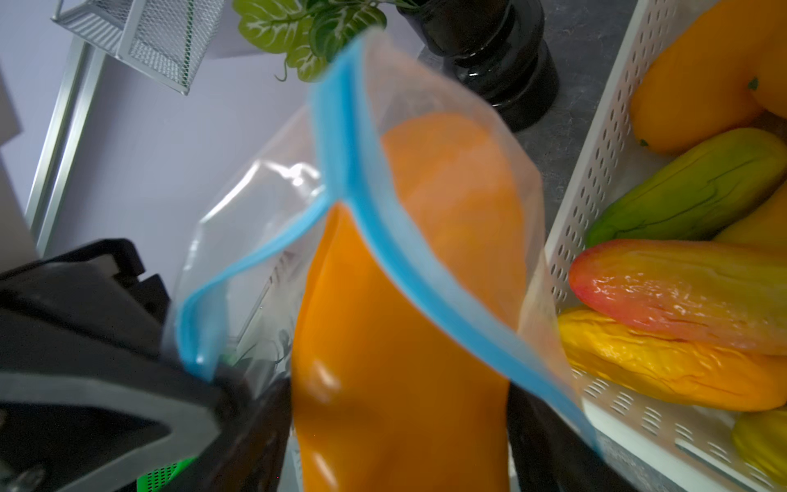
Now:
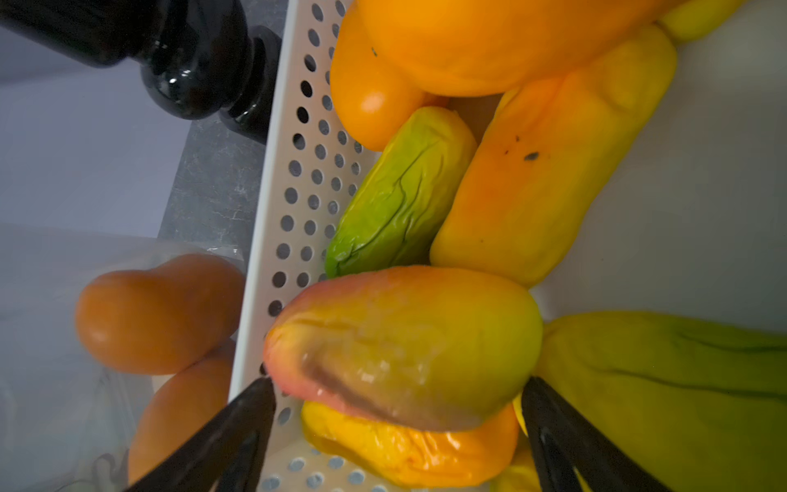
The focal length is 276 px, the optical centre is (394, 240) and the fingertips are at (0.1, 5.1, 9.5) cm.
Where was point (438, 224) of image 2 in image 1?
[729, 221]
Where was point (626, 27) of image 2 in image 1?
out of view
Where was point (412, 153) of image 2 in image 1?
[735, 161]
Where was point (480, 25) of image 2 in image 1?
out of view
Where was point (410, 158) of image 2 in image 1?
[733, 164]
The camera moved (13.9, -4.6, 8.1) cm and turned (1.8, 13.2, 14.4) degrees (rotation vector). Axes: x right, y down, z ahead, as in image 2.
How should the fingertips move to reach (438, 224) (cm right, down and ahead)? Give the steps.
Match in image 1: (729, 221)
Lens distortion: small
With the camera's turn undone = (729, 221) rotated by (-1.8, -13.2, -14.4) degrees = (593, 173)
Parallax in x = 593 - 438 = 155 px
Pixels from centre = 593 - 394 = 199 px
Depth = (focal length * move right - pixels from centre * move ahead) / parallax = (276 * 13.9 - 199 * 8.1) / 155 = (3836.4 - 1611.9) / 155 = 2224.5 / 155 = 14.4 cm
Right of the camera = (x - centre x) * depth / focal length = (438 - 394) * 14.4 / 276 = 2.3 cm
Down from the camera = (y - centre y) * depth / focal length = (224 - 240) * 14.4 / 276 = -0.8 cm
Offset = (right, down, depth) - fingertips = (2.3, -0.8, 14.4) - (0.1, 5.1, 9.5) = (2.2, -5.9, 4.9) cm
Between the fingers? no
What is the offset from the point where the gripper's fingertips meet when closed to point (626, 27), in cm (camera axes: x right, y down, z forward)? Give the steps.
Match in image 1: out of view, so can't triangulate
Depth by eye ~ 8.5 cm
Right of the camera ~ 7.2 cm
Down from the camera ~ -6.1 cm
Offset = (right, down, depth) - fingertips = (7.2, -6.1, 8.5) - (0.1, 5.1, 9.5) = (7.1, -11.2, -1.0) cm
Between the fingers? no
